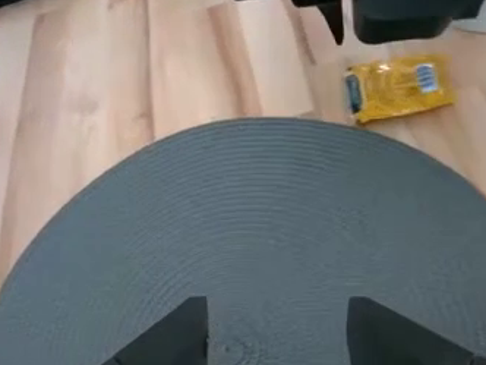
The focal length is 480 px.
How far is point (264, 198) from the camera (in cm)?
34.1
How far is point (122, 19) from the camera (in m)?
0.502
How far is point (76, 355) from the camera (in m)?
0.314
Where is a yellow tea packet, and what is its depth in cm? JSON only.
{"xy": [398, 87], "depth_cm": 35.7}
